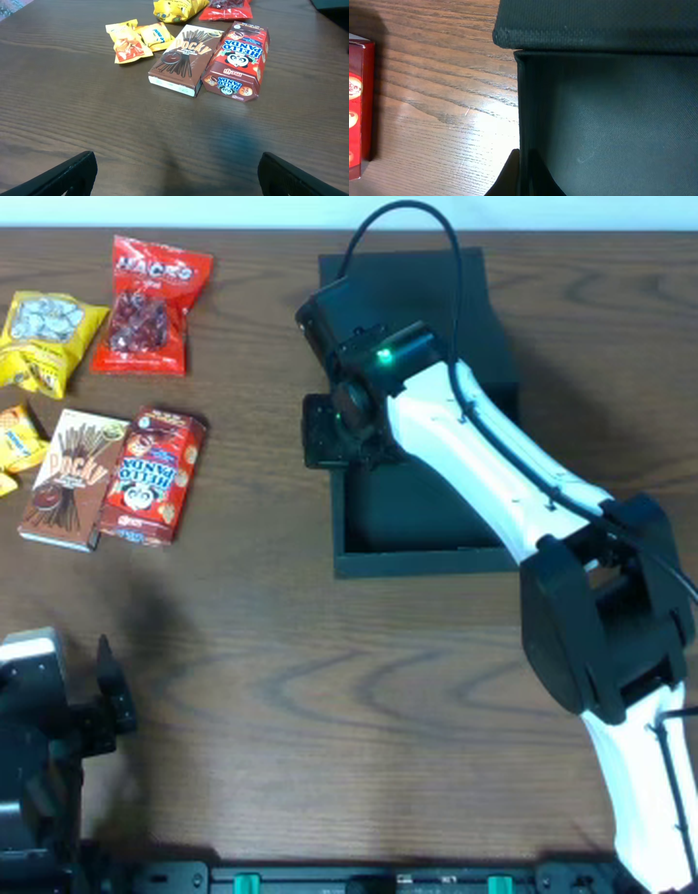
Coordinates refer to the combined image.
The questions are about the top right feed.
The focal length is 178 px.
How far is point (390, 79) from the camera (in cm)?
17.2
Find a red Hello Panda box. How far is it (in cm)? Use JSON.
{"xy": [359, 103], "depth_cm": 15.7}
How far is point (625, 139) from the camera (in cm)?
13.8
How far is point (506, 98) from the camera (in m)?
0.151
